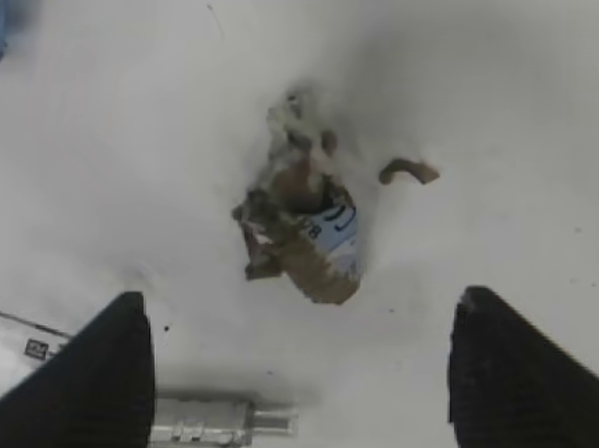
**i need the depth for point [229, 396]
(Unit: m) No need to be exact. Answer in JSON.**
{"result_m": 0.18}

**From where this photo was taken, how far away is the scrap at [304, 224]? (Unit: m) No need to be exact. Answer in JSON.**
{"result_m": 0.14}

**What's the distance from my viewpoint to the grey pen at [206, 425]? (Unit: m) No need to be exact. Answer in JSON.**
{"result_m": 0.17}

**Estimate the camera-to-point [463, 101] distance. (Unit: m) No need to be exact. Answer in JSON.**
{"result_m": 0.15}

